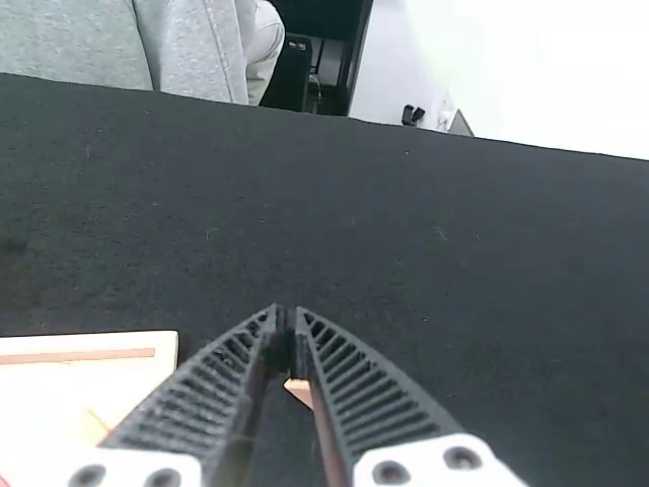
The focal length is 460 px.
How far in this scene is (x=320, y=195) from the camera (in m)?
0.331

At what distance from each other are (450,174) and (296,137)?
12.9 centimetres

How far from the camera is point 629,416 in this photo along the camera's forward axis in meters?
0.238

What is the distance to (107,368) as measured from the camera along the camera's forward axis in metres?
0.218

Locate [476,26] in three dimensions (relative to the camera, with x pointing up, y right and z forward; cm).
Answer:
(54.0, 40.5, 119.0)

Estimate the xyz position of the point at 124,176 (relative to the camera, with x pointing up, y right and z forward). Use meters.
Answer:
(0.042, -0.134, 0.319)

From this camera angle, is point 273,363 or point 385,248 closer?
point 273,363

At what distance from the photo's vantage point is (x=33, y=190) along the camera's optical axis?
0.980 ft

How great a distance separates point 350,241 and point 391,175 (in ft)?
0.283

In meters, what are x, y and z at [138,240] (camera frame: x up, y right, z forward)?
(-0.003, -0.108, 0.278)

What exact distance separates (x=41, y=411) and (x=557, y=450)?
237 millimetres

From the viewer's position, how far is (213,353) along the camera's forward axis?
10.6 cm

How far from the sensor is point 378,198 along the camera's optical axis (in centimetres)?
33.7

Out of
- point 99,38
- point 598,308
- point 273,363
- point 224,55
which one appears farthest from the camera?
point 224,55

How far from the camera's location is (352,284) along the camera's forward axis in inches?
10.87

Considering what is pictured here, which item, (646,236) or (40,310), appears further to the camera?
(646,236)

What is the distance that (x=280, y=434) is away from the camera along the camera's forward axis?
0.684ft

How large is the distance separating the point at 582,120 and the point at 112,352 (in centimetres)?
103.9

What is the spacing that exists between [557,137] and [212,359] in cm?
111.0

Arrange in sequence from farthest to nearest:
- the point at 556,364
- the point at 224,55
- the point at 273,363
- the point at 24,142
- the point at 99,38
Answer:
the point at 224,55 → the point at 99,38 → the point at 24,142 → the point at 556,364 → the point at 273,363

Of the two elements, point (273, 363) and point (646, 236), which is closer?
point (273, 363)

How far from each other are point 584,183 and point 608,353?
0.582 feet

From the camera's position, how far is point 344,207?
324mm
